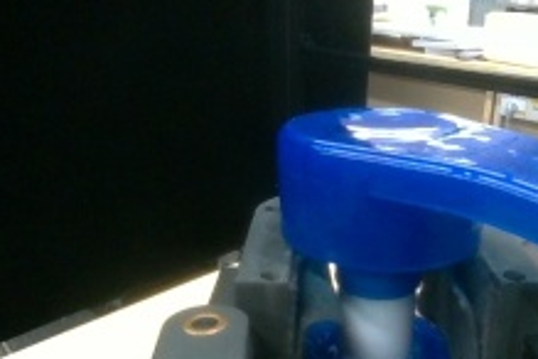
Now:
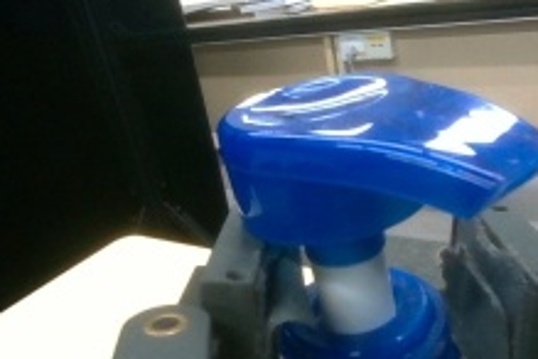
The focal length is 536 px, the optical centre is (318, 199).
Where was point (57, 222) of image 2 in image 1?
[208, 195]
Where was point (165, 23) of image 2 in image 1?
[351, 45]
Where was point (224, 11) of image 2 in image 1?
[393, 38]
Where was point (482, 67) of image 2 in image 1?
out of view
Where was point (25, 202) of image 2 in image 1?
[189, 172]
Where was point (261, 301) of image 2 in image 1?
on the gripper
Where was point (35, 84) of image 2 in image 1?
[225, 74]
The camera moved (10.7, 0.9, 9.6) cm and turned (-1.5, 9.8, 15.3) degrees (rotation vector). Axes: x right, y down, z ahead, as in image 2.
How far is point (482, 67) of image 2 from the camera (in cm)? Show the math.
In image 1: out of view, so can't triangulate
Depth by eye ≈ 140.8 cm
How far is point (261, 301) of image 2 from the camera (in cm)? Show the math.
In image 1: it moves with the camera, so can't triangulate
Depth by eye ≈ 7.5 cm
